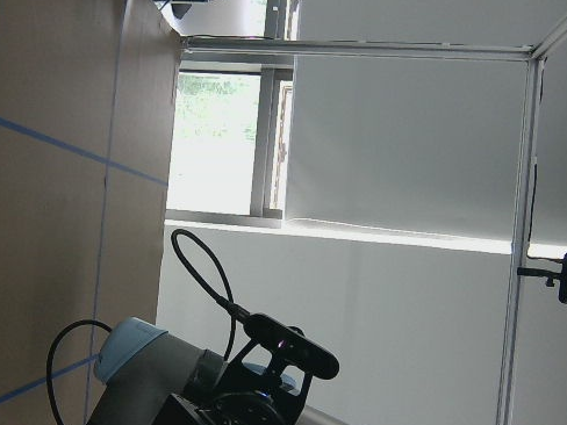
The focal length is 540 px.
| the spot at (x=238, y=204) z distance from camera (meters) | 2.88 |
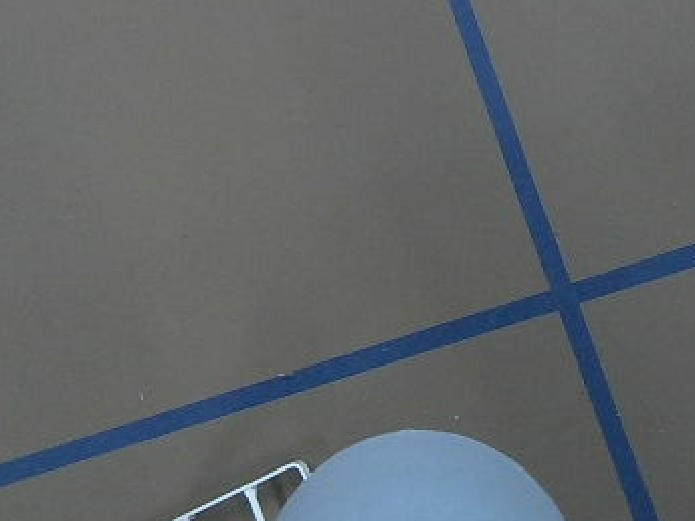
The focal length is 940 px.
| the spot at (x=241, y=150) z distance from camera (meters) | 0.46 |
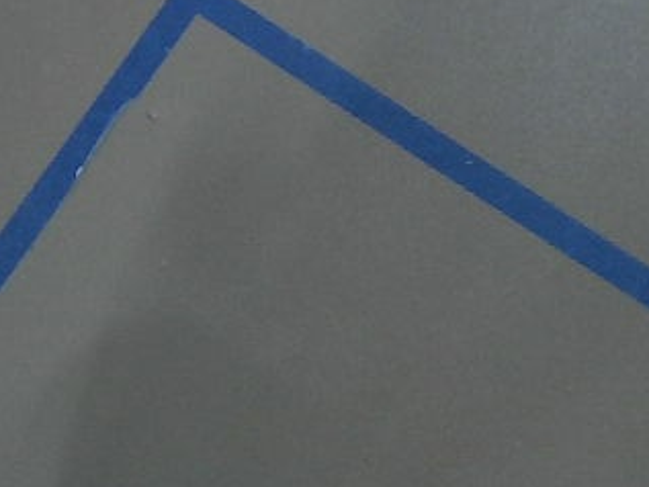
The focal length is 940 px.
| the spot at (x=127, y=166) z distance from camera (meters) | 0.28 |
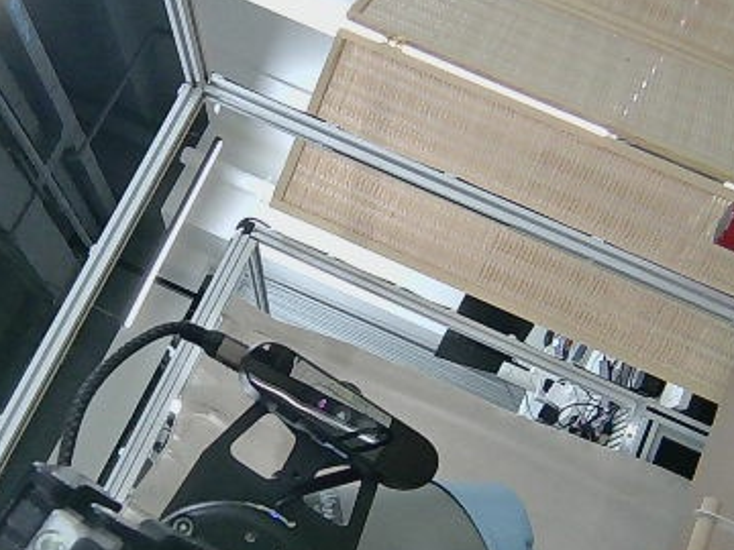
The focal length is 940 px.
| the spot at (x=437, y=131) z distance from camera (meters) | 1.95 |
